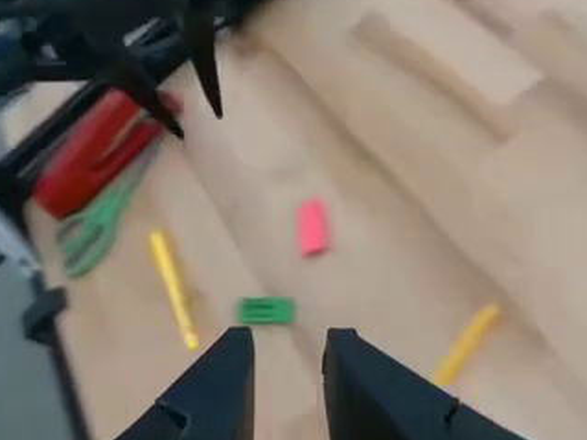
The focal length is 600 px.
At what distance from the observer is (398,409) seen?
7.5 cm

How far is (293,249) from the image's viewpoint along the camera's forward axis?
49.6 cm

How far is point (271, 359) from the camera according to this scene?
1.500 feet

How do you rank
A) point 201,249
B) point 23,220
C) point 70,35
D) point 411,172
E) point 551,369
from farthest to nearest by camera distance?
1. point 23,220
2. point 201,249
3. point 411,172
4. point 551,369
5. point 70,35

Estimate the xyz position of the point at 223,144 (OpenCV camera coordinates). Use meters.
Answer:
(-0.070, -0.073, 0.588)

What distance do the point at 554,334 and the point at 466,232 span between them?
92 mm

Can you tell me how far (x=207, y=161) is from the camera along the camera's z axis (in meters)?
0.587

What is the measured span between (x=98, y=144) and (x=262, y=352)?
0.952ft

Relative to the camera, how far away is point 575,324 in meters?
0.383

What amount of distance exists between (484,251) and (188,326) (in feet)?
0.790

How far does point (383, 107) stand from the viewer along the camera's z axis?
0.524 m

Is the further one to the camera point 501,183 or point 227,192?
point 227,192

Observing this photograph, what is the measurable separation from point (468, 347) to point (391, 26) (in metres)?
0.308

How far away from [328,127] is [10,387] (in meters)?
1.581

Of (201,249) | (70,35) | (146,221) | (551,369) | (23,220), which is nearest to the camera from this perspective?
(70,35)

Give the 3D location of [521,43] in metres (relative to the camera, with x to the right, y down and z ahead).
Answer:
(0.179, -0.139, 0.496)

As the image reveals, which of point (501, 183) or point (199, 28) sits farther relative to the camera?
point (501, 183)

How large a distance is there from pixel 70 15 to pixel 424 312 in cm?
29.4

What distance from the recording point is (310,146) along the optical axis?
539 millimetres

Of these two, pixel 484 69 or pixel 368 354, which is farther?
pixel 484 69

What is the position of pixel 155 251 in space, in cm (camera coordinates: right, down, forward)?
(-13.1, 3.0, 55.5)

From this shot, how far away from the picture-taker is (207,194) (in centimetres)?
56.7

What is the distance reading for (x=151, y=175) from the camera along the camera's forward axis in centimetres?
61.2
